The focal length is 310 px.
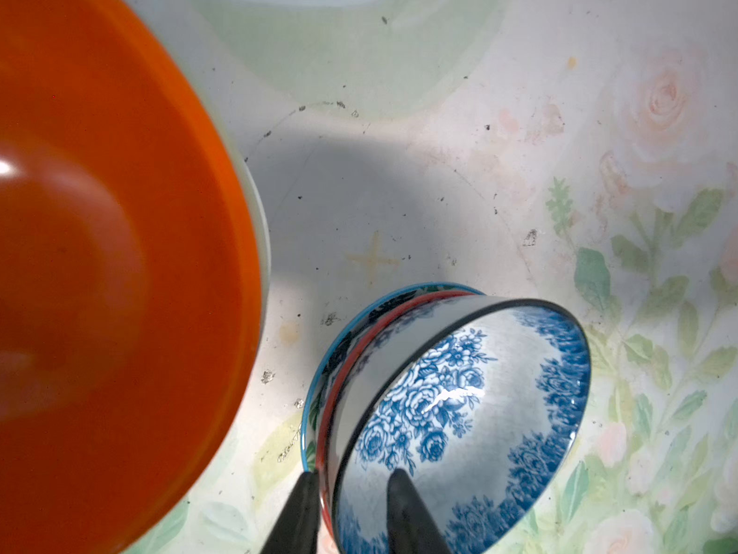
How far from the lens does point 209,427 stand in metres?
0.06

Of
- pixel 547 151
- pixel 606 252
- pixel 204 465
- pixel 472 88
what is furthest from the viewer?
pixel 606 252

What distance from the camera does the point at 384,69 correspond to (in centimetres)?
17.8

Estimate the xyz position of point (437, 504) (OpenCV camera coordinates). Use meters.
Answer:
(0.036, 0.113, 0.162)

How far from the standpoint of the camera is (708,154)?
10.46 inches

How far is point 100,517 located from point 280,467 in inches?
5.33

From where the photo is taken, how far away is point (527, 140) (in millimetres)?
213

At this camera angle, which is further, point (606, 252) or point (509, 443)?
point (606, 252)

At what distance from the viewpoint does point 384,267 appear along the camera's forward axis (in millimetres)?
190

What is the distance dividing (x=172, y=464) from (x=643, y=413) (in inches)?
14.25

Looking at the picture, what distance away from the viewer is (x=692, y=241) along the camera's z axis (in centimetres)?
27.2

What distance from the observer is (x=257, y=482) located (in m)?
0.18

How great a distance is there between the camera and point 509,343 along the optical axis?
0.507ft

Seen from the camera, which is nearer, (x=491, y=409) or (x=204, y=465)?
(x=204, y=465)

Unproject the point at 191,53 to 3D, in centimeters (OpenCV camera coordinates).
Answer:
(-8.4, -9.7, 14.9)

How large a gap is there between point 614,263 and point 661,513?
25.1cm

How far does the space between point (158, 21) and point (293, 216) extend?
9.8 centimetres
